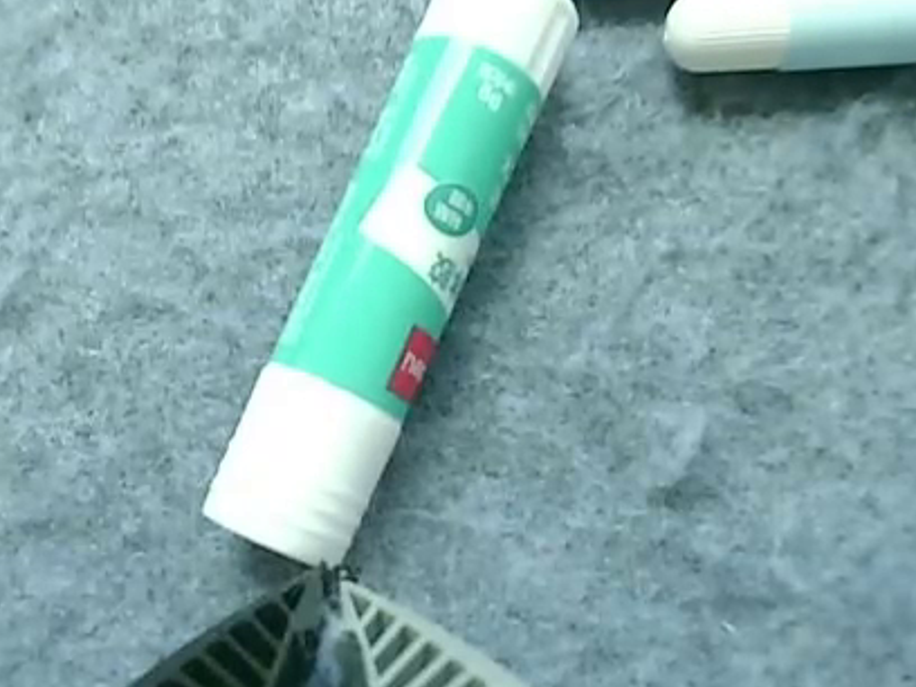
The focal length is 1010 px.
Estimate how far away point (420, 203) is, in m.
0.125
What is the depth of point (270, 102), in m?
0.151
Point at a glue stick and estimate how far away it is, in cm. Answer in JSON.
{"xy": [317, 434], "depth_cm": 12.4}
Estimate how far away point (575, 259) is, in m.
0.141
